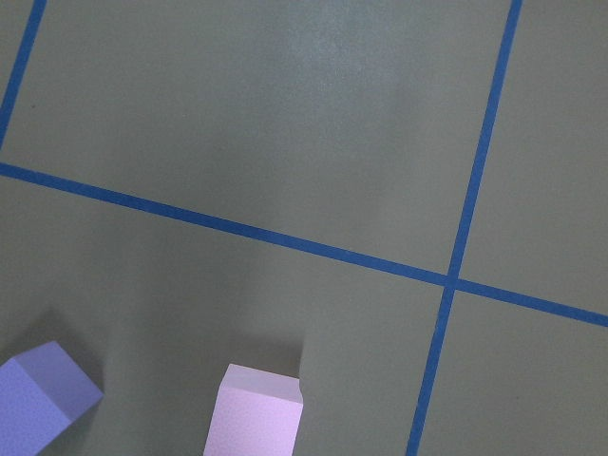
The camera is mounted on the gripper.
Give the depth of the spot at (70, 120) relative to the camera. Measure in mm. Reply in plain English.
The camera depth at the spot at (70, 120) is 362 millimetres.
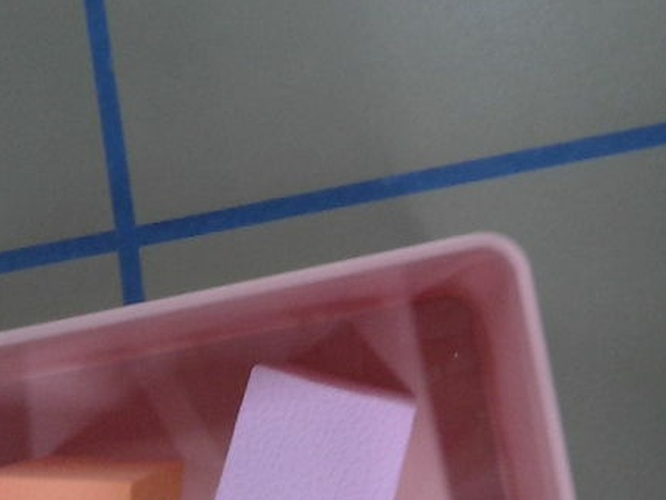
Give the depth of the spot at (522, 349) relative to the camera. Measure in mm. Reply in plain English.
The camera depth at the spot at (522, 349) is 241 millimetres.
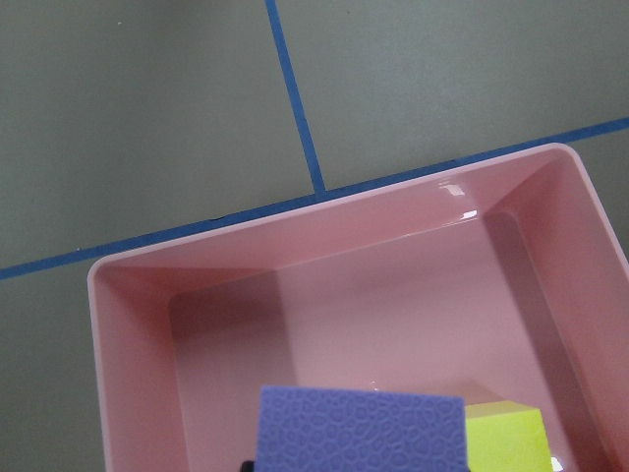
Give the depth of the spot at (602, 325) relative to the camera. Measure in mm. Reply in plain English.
The camera depth at the spot at (602, 325) is 297 millimetres.
